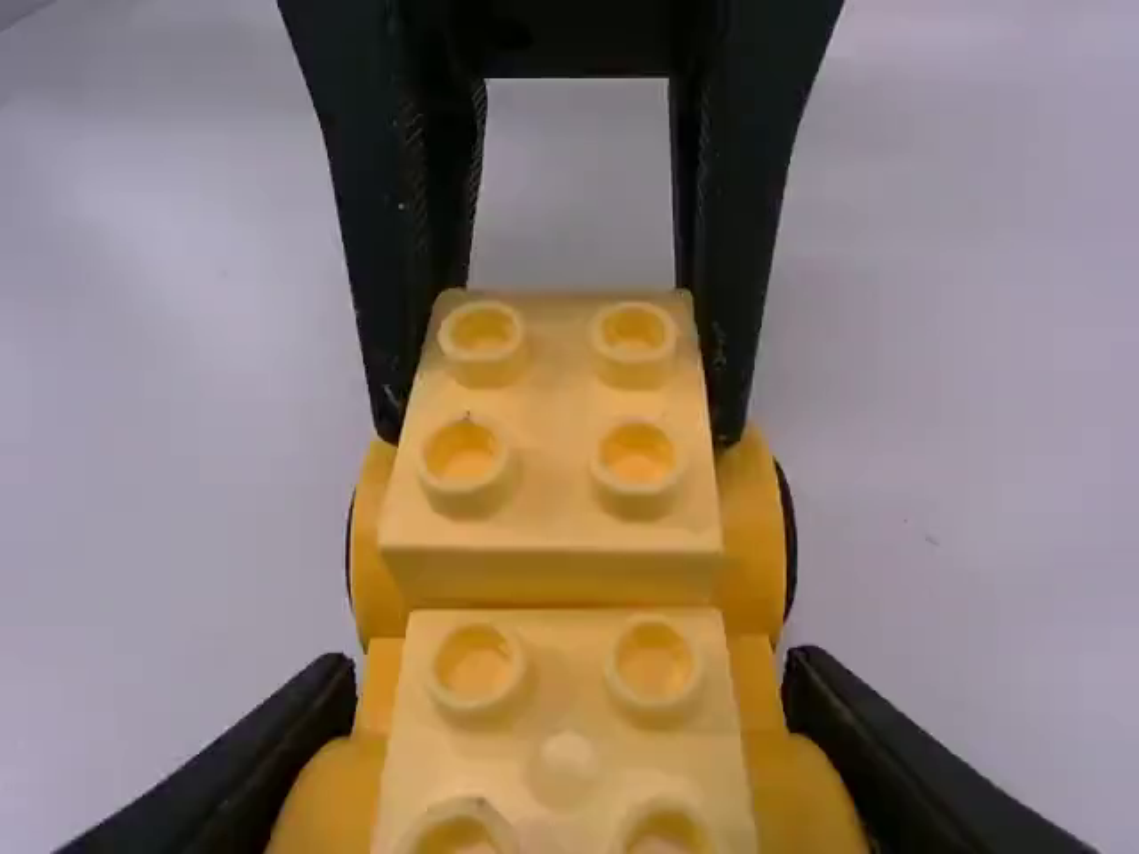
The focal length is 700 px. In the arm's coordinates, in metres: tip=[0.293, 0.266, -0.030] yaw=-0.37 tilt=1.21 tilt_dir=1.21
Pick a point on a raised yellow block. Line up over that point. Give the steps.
Raised yellow block: at (556, 515)
Where the gripper would land: (576, 691)
Offset right in the image ~ -0.001 m
Offset up in the image ~ 0.002 m
Image right, in the arm's axes = (cos(yaw), sin(yaw)) = (cos(-0.37), sin(-0.37)) = (0.932, -0.362)
Image up, in the arm's axes = (-sin(yaw), cos(yaw)) = (0.362, 0.932)
Move = offset right * image right + offset up * image up = -0.001 * (0.932, -0.362) + 0.002 * (0.362, 0.932) = (0.000, 0.002) m
Target = tip + move = (0.293, 0.266) + (0.000, 0.002) = (0.293, 0.268) m
Distance to move = sqrt(0.000**2 + 0.002**2) = 0.002 m
Already lined up (within 0.02 m)? 0.002 < 0.02, so yes
